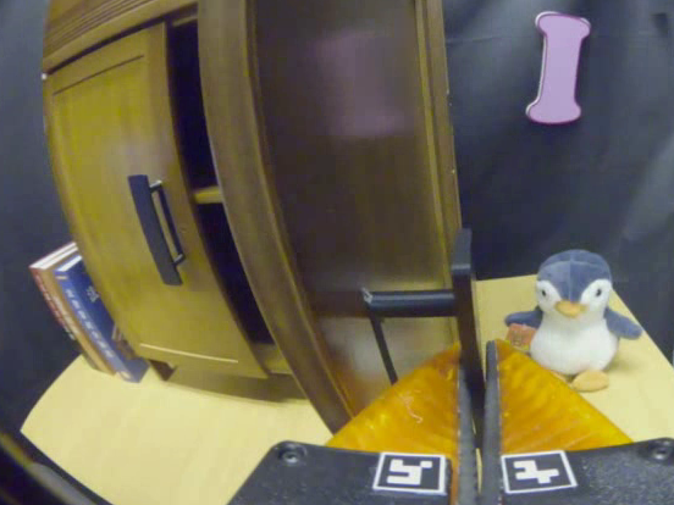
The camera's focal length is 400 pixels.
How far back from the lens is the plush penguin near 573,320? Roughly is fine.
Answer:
Maybe 43 cm.
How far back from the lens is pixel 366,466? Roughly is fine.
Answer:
Maybe 7 cm.
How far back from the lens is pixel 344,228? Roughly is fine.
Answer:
Maybe 16 cm.
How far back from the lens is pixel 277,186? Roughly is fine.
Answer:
Maybe 11 cm.
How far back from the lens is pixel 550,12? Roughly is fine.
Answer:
Maybe 63 cm.
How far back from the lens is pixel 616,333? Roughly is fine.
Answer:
Maybe 43 cm.
